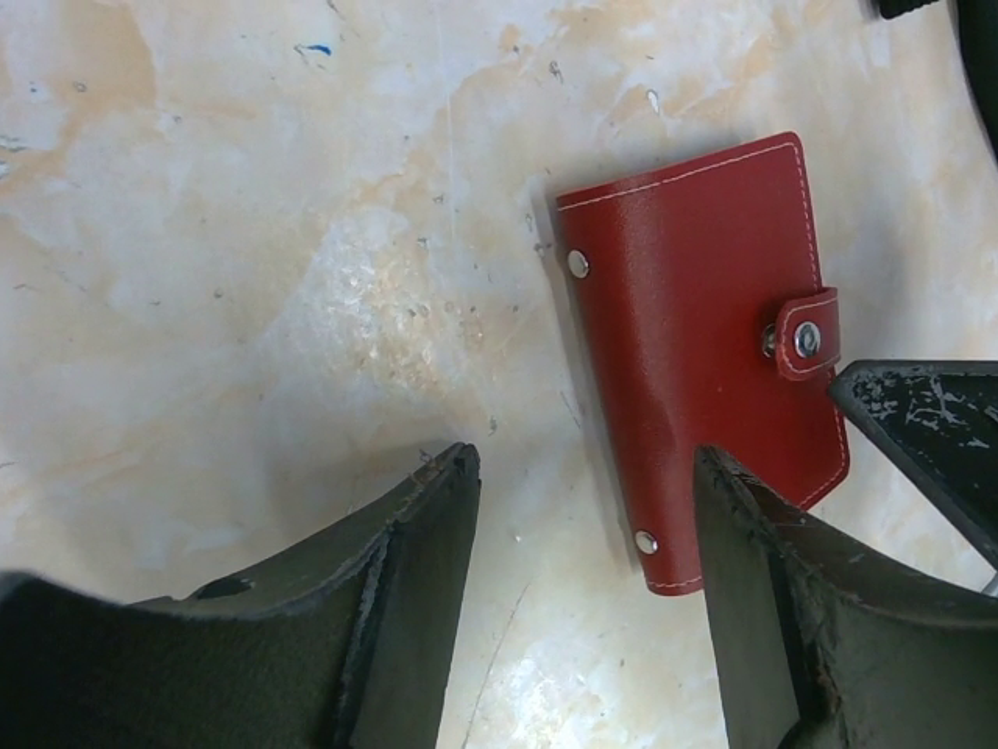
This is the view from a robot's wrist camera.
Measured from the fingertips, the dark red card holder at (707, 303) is 0.052 m away.
